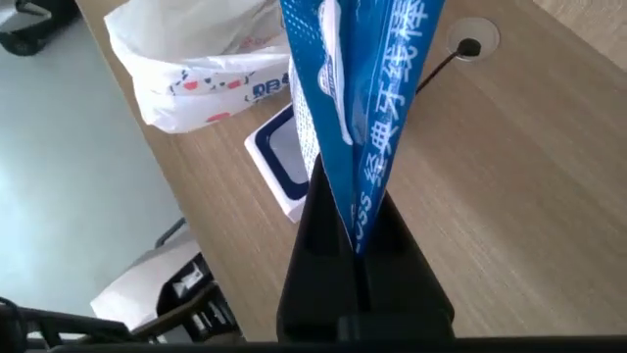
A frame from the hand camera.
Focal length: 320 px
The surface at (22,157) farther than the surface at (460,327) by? 115.8 cm.
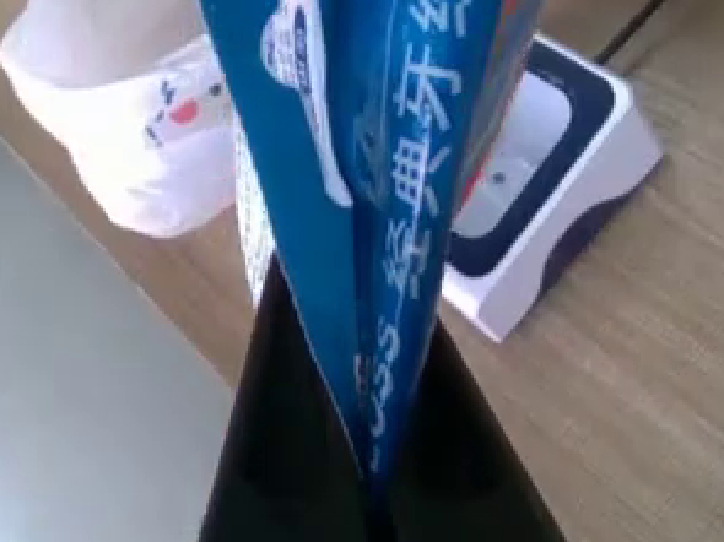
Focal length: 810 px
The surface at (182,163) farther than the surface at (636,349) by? 6.3 cm.
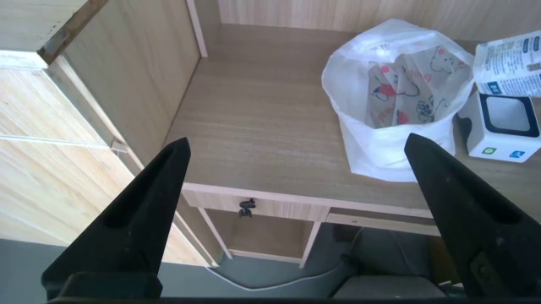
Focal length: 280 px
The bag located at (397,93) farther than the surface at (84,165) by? 13.8 cm.
